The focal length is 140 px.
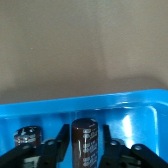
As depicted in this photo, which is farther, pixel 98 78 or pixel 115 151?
pixel 98 78

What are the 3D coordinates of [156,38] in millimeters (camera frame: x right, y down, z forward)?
(81, -50, 145)

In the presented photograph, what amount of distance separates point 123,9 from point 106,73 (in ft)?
0.24

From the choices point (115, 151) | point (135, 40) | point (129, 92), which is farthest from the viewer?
point (135, 40)

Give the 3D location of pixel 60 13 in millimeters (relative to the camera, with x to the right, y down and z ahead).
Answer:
(-26, -80, 156)

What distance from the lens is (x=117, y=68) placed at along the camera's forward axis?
15.6 centimetres

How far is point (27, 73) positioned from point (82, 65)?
0.07 metres

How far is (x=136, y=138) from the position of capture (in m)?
0.16

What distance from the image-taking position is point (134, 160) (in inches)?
3.93

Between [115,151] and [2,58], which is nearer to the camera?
[115,151]

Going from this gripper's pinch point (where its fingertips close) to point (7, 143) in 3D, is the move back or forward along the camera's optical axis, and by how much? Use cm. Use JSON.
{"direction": "forward", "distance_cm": 2.3}

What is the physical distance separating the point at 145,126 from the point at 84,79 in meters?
0.09

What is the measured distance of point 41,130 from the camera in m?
0.18

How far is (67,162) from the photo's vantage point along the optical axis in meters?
0.18

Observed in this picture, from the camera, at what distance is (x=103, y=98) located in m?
0.13

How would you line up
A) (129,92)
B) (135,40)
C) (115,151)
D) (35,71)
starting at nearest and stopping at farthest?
(115,151)
(129,92)
(135,40)
(35,71)

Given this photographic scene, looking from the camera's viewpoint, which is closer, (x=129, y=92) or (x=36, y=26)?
(x=129, y=92)

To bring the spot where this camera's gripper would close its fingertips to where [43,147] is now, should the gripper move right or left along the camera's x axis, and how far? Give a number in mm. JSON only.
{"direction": "left", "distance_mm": 36}

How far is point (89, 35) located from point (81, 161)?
13.5 cm

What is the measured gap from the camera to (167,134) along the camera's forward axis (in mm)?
144

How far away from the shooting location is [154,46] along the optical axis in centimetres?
14.7

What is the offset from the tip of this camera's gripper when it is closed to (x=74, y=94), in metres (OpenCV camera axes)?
(-0.013, -0.052, 0.003)

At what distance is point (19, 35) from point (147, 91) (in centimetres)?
15.6

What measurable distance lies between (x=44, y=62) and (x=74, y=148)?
103 millimetres

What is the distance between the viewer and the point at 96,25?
15.2 cm

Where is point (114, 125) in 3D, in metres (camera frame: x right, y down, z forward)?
(0.038, 0.051, 0.163)

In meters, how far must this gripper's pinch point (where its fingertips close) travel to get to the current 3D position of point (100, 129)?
0.02
